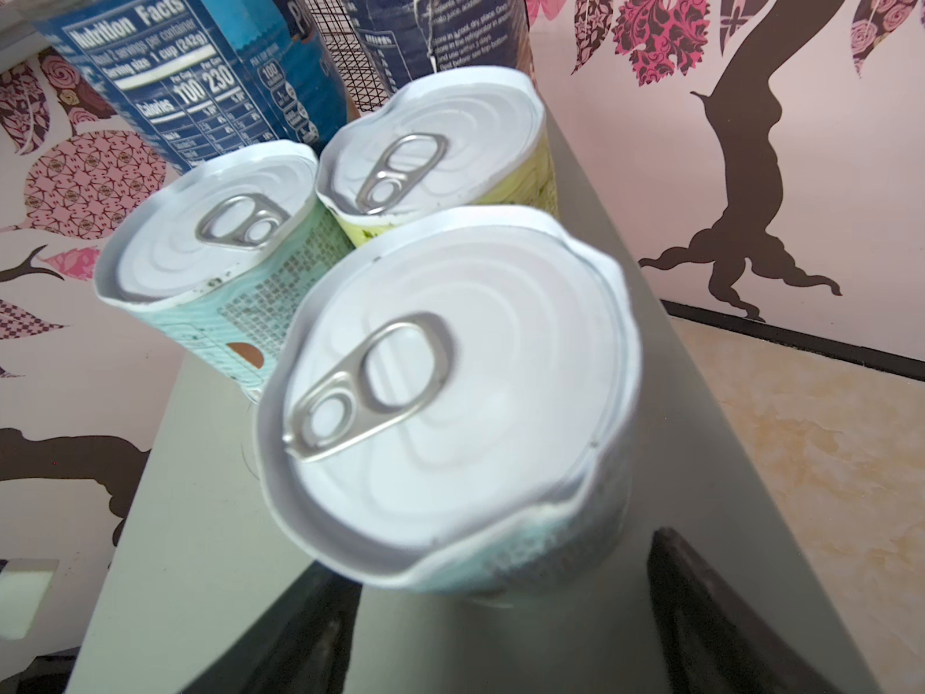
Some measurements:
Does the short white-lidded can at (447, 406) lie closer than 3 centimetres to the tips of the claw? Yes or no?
no
